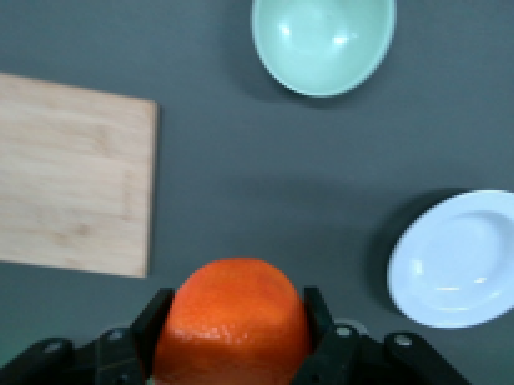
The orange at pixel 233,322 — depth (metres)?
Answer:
about 0.109 meters
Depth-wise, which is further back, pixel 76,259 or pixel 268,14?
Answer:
pixel 76,259
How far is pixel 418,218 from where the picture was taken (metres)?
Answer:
about 0.395 meters
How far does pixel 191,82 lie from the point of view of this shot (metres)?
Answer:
about 0.356 meters
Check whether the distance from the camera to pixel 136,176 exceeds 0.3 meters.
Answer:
yes
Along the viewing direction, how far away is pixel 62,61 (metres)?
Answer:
about 0.343 meters
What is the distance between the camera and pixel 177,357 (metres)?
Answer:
about 0.107 meters
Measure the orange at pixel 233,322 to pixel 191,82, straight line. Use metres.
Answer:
about 0.311 meters
